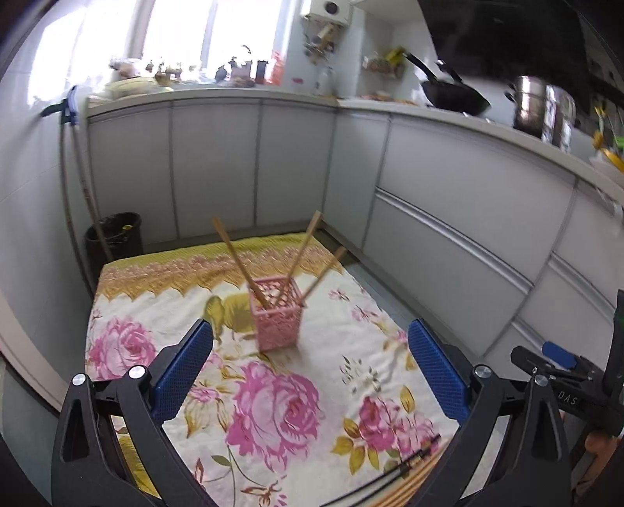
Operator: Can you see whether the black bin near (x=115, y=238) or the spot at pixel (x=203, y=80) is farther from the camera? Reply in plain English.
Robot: Of the black bin near (x=115, y=238) and the spot at pixel (x=203, y=80), the camera is farther from the spot at pixel (x=203, y=80).
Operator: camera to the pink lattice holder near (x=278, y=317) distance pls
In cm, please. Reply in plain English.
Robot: The camera sees the pink lattice holder near (x=278, y=317) at a depth of 33.1 cm.
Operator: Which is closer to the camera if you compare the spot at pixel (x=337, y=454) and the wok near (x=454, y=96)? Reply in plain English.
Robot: Looking at the spot at pixel (x=337, y=454) and the wok near (x=454, y=96), what sits nearer the lens is the spot at pixel (x=337, y=454).
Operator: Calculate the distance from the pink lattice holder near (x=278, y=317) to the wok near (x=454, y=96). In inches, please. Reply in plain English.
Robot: A straight line from the pink lattice holder near (x=278, y=317) to the wok near (x=454, y=96) would be 40.1 in long.
